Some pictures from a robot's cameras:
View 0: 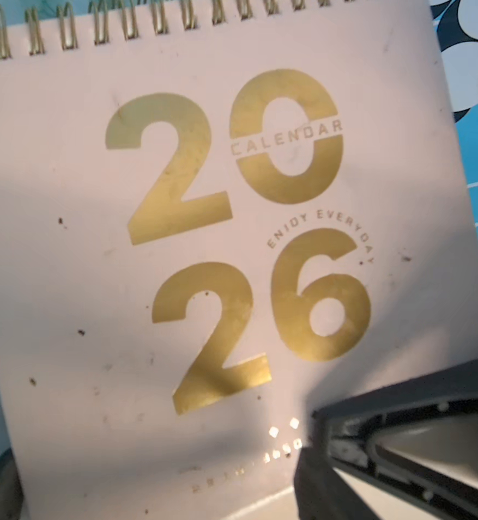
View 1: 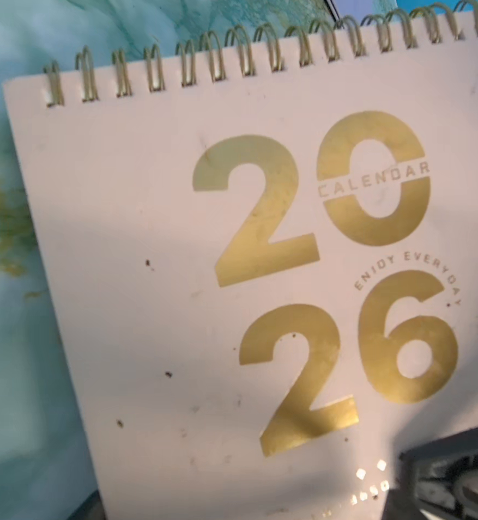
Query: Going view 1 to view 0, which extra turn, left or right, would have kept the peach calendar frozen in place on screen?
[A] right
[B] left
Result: B
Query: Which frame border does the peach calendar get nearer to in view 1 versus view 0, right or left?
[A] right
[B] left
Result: A
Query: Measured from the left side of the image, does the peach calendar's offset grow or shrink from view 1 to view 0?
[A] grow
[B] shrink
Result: B
